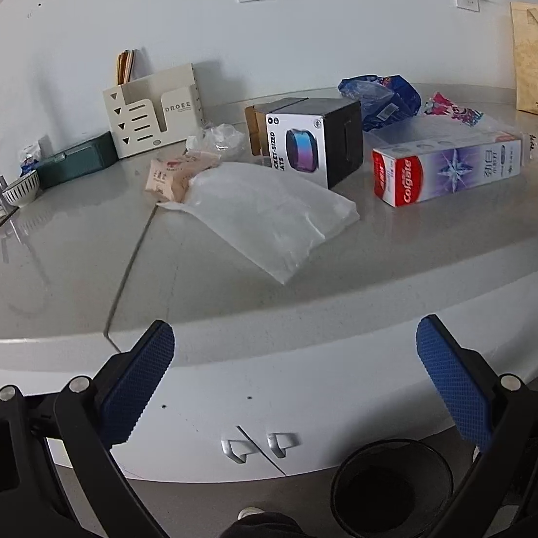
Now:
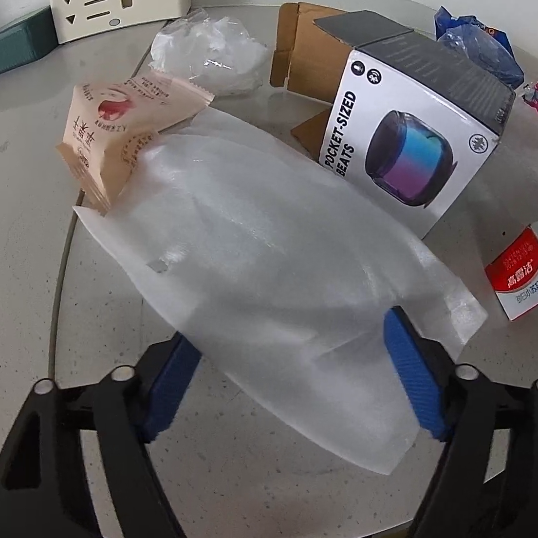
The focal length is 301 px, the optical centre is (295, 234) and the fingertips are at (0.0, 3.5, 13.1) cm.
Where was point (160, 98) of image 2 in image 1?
[195, 160]
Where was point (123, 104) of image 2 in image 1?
[178, 162]
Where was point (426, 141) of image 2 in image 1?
[302, 136]
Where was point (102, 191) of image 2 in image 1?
[168, 197]
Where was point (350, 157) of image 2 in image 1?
[283, 163]
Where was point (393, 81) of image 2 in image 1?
[283, 118]
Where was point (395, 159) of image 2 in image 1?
[297, 153]
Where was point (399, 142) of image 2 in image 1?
[294, 143]
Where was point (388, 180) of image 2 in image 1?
[300, 165]
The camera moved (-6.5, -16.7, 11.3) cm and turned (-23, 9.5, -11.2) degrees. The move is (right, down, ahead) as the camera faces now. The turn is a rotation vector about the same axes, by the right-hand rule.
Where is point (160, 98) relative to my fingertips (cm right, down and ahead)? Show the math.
Same point in image 1: (195, 160)
Lens distortion: large, but it mostly cancels out here
With the camera's turn undone = (195, 160) rotated by (23, -9.5, 11.2) degrees = (139, -37)
Parallax in y = -37 - 98 = -135 px
Pixels from centre = -37 - 234 = -271 px
Depth = (focal length · move down - pixels from centre · move ahead) / parallax = (301 · (-16.7) - (-271) · 11.3) / (-135) = (-5026.7 - (-3062.3)) / (-135) = -1964.4 / (-135) = 14.6 cm
Right of the camera ≈ -7.6 cm
Down from the camera ≈ -7.7 cm
From the fingertips = (right, down, depth) - fingertips = (-7.6, -7.7, 14.6) - (0.0, 3.5, 13.1) = (-7.6, -11.2, 1.5) cm
Between the fingers? no
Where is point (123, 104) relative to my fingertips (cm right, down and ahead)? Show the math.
Same point in image 1: (178, 162)
Lens distortion: large, but it mostly cancels out here
With the camera's turn undone = (178, 162) rotated by (23, -9.5, 11.2) degrees = (115, -41)
Parallax in y = -41 - 104 = -145 px
Pixels from centre = -41 - 234 = -275 px
Depth = (focal length · move down - pixels from centre · move ahead) / parallax = (301 · (-16.7) - (-275) · 11.3) / (-145) = (-5026.7 - (-3107.5)) / (-145) = -1919.2 / (-145) = 13.2 cm
Right of the camera ≈ -9.2 cm
Down from the camera ≈ -7.0 cm
From the fingertips = (right, down, depth) - fingertips = (-9.2, -7.0, 13.2) - (0.0, 3.5, 13.1) = (-9.2, -10.5, 0.1) cm
Between the fingers? no
